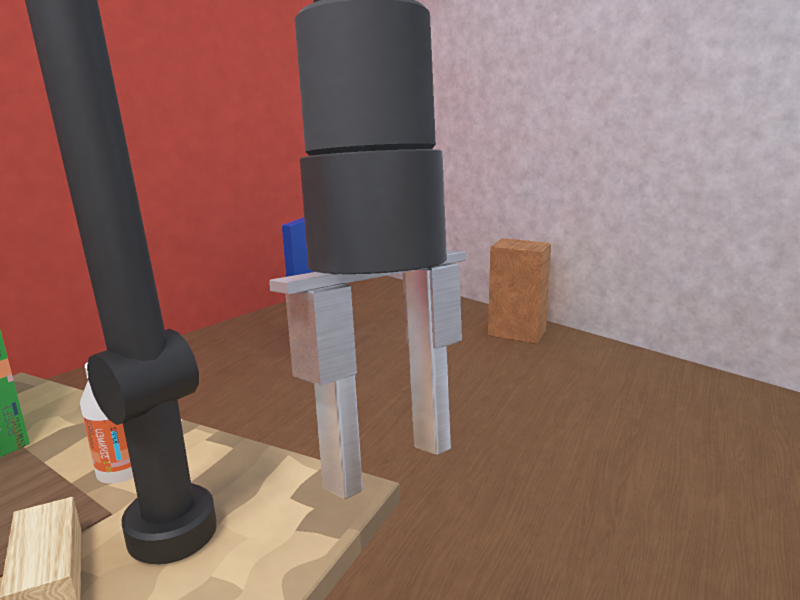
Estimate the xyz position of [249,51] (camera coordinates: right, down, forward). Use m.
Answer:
(-0.773, -1.276, 3.265)

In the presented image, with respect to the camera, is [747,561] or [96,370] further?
[747,561]

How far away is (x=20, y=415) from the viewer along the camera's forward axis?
77.2 centimetres

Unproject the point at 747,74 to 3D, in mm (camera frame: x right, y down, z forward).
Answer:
(1343, -871, 2457)

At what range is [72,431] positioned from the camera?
0.818m

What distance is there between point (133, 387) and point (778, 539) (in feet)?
6.385

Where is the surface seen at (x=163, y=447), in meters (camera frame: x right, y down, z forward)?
(-0.213, 0.133, 0.572)

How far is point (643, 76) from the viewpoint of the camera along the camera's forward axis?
273.1 cm

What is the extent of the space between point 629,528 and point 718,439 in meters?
0.665

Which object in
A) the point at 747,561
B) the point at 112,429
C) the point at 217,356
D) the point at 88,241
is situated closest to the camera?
the point at 88,241

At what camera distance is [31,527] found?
581 mm

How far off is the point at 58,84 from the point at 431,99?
311 millimetres

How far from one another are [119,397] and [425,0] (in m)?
3.371

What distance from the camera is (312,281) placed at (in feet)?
1.037

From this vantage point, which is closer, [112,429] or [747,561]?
[112,429]

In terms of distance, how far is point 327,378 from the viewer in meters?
0.323

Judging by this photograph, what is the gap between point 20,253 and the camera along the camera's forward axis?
2711 millimetres

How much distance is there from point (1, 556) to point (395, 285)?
11.323ft

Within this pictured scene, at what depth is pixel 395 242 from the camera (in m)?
0.316

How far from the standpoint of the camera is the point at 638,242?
294.4cm

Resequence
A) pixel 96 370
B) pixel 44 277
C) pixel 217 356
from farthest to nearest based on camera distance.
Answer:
pixel 217 356 > pixel 44 277 > pixel 96 370

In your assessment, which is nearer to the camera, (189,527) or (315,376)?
(315,376)

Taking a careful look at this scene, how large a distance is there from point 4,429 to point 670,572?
5.406 ft
